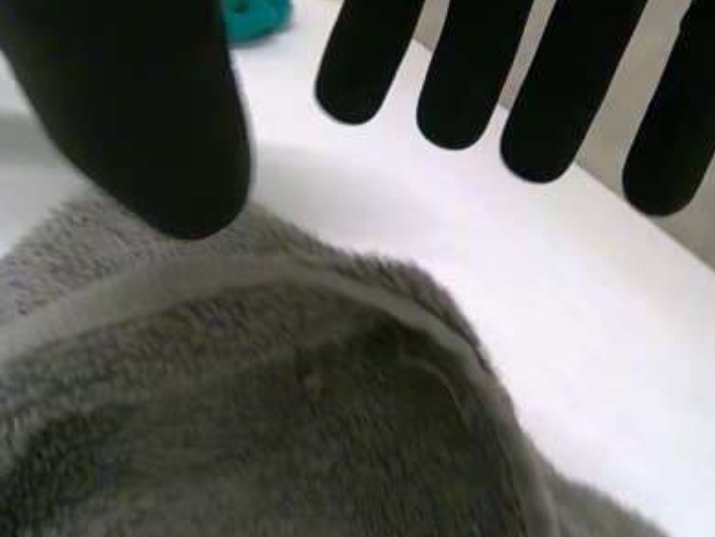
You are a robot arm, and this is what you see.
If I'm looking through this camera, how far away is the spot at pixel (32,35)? 6.9 cm
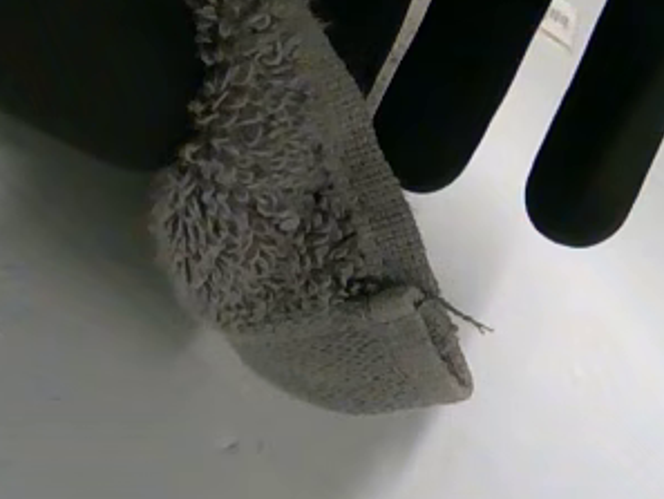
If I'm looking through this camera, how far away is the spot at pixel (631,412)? 20.8 cm
